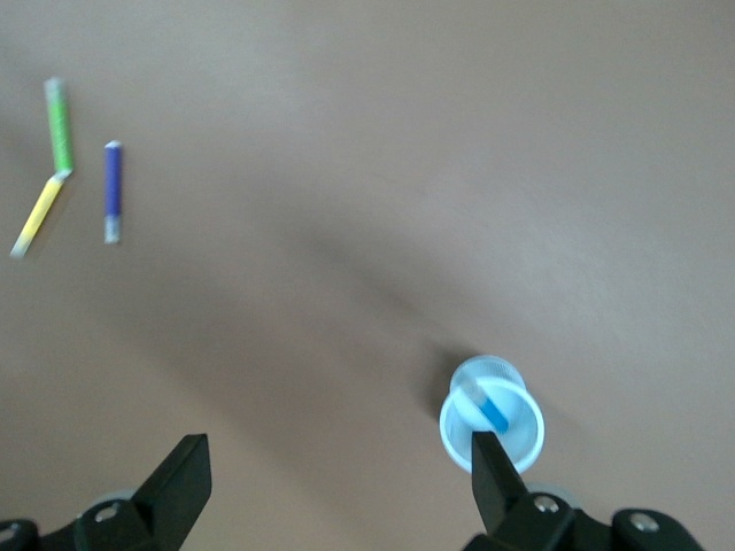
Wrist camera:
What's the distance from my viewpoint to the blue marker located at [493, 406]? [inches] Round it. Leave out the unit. 19
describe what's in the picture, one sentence A black two-finger gripper over a plain greyish-beige surface, with a pale blue cup holding a blue marker by the right finger and green, yellow and dark blue markers lying at upper left.
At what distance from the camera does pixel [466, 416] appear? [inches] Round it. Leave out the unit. 19
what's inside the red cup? cup is pale blue, not red; holds a blue marker
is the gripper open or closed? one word open
